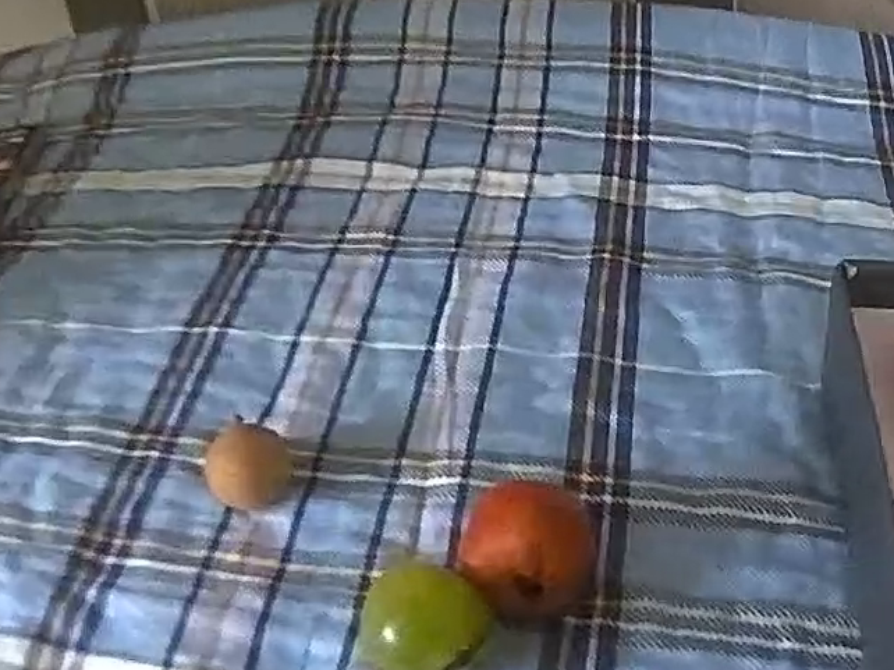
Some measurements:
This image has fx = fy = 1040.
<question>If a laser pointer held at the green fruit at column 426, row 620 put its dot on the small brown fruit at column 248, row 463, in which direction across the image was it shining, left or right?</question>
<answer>Left.</answer>
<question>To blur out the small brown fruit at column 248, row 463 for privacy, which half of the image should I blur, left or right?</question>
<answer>Left.</answer>
